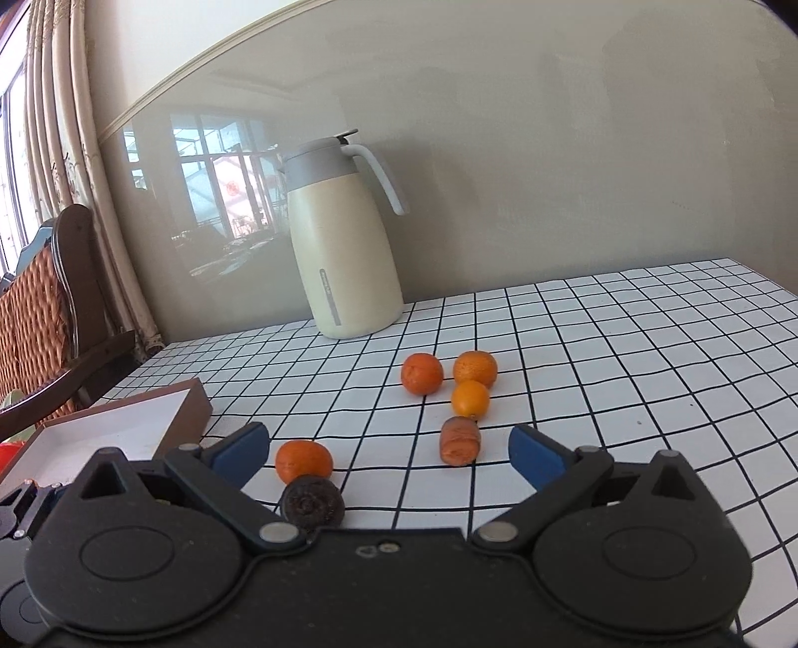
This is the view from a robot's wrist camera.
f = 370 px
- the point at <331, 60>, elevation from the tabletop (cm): 41.6
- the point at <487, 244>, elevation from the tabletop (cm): 6.3
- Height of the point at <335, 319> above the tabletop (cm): 3.3
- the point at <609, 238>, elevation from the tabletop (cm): 4.8
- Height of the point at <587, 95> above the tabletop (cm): 27.6
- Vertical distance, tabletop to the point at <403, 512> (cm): 0.0
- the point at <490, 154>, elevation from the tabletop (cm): 19.9
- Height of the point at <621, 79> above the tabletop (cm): 30.1
